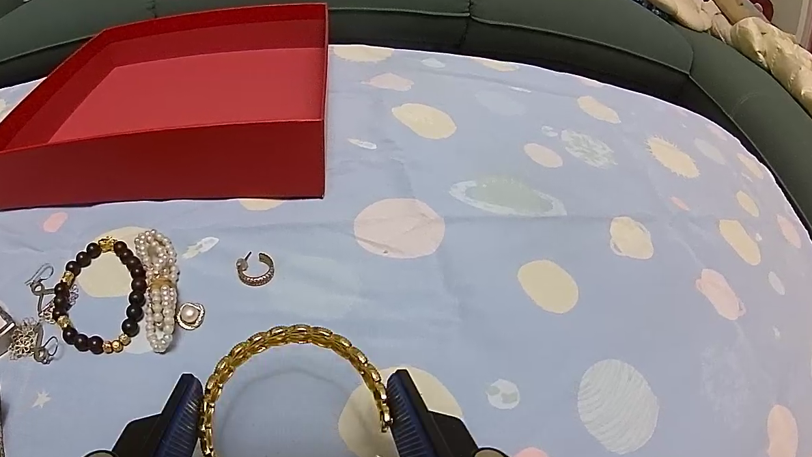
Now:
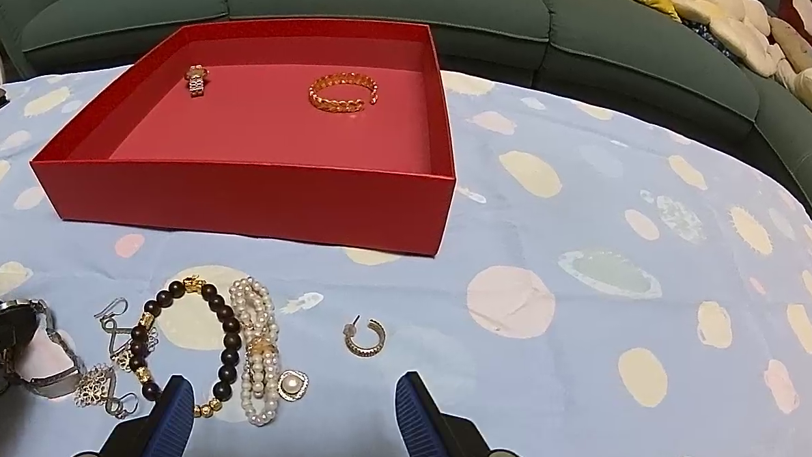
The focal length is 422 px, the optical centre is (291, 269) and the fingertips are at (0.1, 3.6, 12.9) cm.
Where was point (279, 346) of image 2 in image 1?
[179, 285]
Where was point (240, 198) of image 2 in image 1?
[141, 163]
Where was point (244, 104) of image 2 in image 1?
[158, 91]
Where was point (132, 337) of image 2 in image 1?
[56, 293]
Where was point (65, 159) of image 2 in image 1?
out of view
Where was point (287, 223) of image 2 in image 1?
[188, 184]
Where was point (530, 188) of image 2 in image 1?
[422, 133]
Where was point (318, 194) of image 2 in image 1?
[205, 150]
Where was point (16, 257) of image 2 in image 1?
out of view
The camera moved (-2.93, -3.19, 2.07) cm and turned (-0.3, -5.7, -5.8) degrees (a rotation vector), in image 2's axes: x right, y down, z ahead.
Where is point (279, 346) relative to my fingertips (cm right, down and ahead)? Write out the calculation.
Same point in image 1: (179, 285)
Lens distortion: small
With the camera's turn undone = (179, 285) rotated by (0.3, 5.7, 5.8) degrees = (222, 273)
Disparity in y = 273 - 346 = -73 px
Pixels from centre = 273 - 269 = 4 px
Depth = (focal length * move down - pixels from centre * move ahead) / disparity = (422 * (-3.19) - 4 * 2.07) / (-73) = (-1346.18 - 8.28) / (-73) = -1354.46 / (-73) = 18.6 cm
Right of the camera = (x - centre x) * depth / focal length = (279 - 291) * 18.6 / 422 = -0.5 cm
Down from the camera = (y - centre y) * depth / focal length = (346 - 269) * 18.6 / 422 = 3.4 cm
Offset = (right, down, depth) - fingertips = (-0.5, 3.4, 18.6) - (0.1, 3.6, 12.9) = (-0.6, -0.2, 5.7) cm
Is that point where the fingertips would close? no
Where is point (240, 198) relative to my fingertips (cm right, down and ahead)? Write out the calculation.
Same point in image 1: (141, 163)
Lens distortion: too large to triangulate
Depth by eye: about 20.5 cm
Right of the camera = (x - centre x) * depth / focal length = (240 - 291) * 20.5 / 422 = -2.5 cm
Down from the camera = (y - centre y) * depth / focal length = (198 - 269) * 20.5 / 422 = -3.4 cm
Offset = (right, down, depth) - fingertips = (-2.5, -3.4, 20.5) - (0.1, 3.6, 12.9) = (-2.6, -7.0, 7.6) cm
Is that point where the fingertips would close? no
